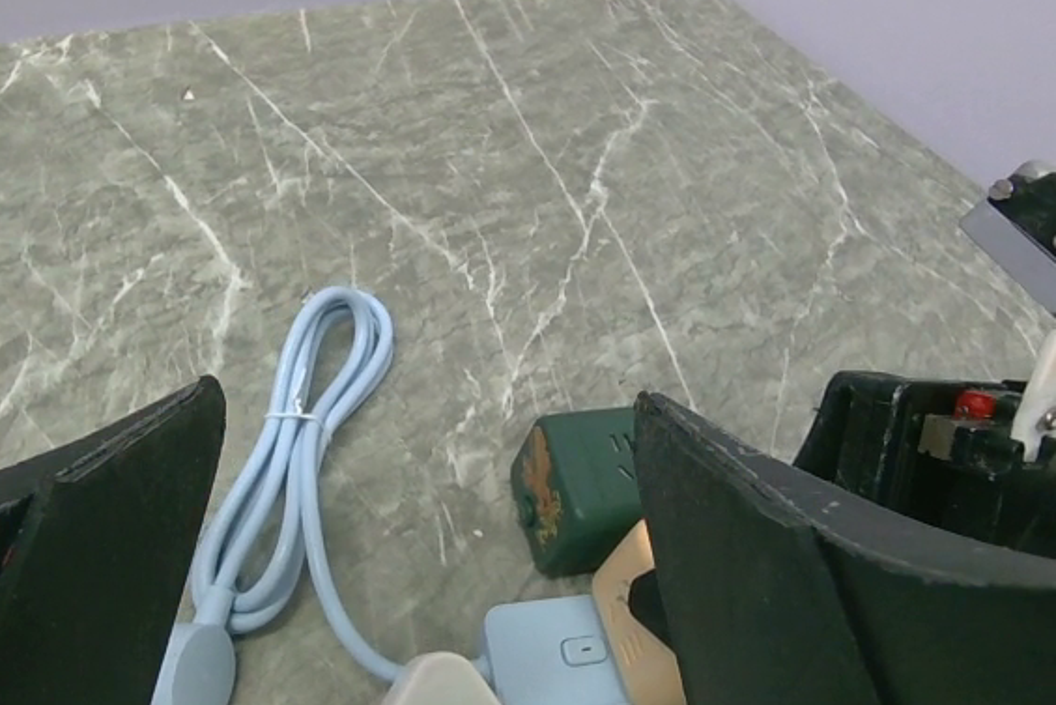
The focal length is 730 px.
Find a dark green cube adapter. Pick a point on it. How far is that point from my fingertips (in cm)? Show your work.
Where the fingertips would meet: pixel (426, 404), depth ≈ 14.9 cm
Dark green cube adapter: pixel (576, 494), depth ≈ 30.0 cm
Ahead = object depth - fingertip depth = 30.0 - 14.9 = 15.1 cm
Right of the fingertips ≈ 5.6 cm
Down from the fingertips ≈ 5.5 cm
Straight-line distance = sqrt(ahead^2 + right^2 + down^2) = sqrt(15.1^2 + 5.6^2 + 5.5^2) = 17.0 cm
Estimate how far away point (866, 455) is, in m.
0.165
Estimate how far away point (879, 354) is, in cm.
47.6
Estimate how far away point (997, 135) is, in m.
0.644
